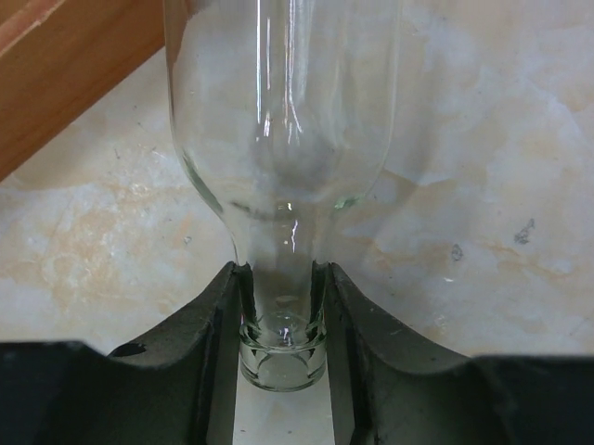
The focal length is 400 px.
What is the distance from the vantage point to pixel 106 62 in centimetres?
14.2

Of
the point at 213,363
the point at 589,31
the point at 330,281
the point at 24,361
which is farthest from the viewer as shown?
the point at 589,31

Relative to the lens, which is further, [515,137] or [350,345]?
[515,137]

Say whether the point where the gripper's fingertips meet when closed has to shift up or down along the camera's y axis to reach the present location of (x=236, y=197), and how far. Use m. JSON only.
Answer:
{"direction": "up", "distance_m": 0.029}

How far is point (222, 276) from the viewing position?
0.124 meters

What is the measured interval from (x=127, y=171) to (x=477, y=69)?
0.140 meters

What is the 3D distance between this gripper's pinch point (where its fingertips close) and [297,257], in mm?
9

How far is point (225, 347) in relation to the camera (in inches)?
3.00

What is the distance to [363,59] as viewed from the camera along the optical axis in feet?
0.499

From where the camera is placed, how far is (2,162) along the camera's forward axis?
150mm

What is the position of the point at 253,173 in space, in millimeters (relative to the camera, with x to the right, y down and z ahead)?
(-17, -18, 152)

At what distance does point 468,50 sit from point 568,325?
0.108 m

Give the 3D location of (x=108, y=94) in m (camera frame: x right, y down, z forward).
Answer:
(-0.076, -0.052, 0.158)

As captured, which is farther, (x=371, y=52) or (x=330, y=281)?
(x=371, y=52)

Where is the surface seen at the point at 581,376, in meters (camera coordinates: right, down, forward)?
(0.023, 0.013, 0.033)

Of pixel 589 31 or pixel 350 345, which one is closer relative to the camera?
pixel 350 345

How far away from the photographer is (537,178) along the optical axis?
15.0 centimetres

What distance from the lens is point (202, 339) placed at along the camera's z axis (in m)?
0.080

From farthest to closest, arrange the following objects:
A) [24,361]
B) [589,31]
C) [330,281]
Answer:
1. [589,31]
2. [330,281]
3. [24,361]

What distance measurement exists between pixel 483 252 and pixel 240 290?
0.306ft

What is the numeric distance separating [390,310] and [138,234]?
0.102 m

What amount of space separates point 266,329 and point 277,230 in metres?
0.037

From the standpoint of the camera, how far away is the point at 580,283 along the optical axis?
5.85 inches

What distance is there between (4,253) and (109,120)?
2.77 inches

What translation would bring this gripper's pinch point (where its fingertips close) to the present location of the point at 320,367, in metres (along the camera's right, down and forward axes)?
(0.014, 0.035, 0.000)

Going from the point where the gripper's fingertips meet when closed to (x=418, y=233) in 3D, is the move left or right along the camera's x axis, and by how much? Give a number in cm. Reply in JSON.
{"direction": "right", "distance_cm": 5.0}

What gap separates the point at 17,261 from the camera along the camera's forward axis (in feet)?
0.524
